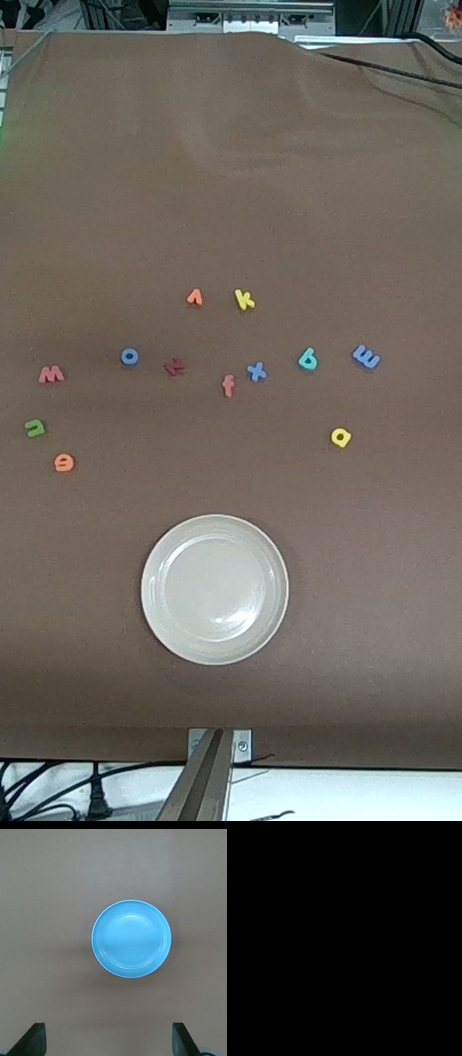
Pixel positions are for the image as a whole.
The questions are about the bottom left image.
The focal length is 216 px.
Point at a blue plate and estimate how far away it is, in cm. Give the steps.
Position in the image: (131, 938)
Edge pixels: (103, 910), (159, 966)
Size in pixels = √((159 − 103)² + (966 − 910)²) = 79 px
Actual size ≈ 19.7 cm
Depth = focal length × actual size / size in pixels = 216 × 19.7 / 79 = 53.9 cm
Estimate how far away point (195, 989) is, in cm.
58.4
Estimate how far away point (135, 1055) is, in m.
0.62
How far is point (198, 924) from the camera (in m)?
0.55
